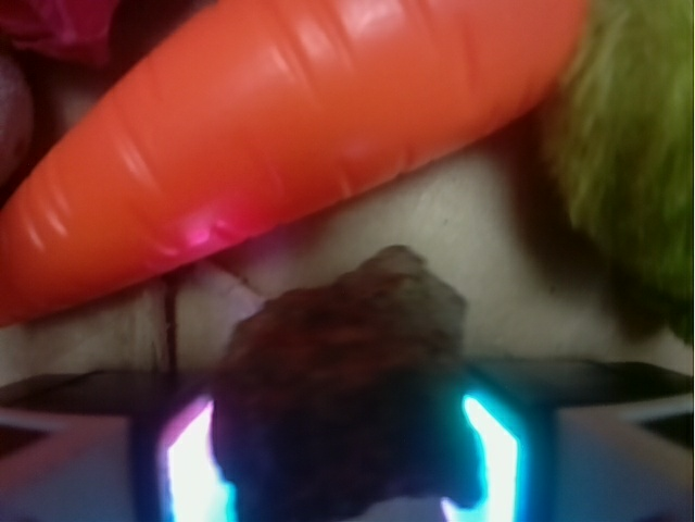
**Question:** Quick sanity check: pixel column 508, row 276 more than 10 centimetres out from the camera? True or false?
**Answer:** False.

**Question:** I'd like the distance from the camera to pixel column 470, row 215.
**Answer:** 6.9 centimetres.

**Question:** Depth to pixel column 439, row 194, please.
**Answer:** 6.8 centimetres.

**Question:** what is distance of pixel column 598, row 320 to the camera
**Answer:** 7.1 centimetres.

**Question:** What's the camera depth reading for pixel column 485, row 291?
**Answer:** 7.0 centimetres.

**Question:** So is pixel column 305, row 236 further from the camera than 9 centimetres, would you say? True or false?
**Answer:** False.

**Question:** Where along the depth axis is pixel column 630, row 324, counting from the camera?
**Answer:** 7.1 centimetres.

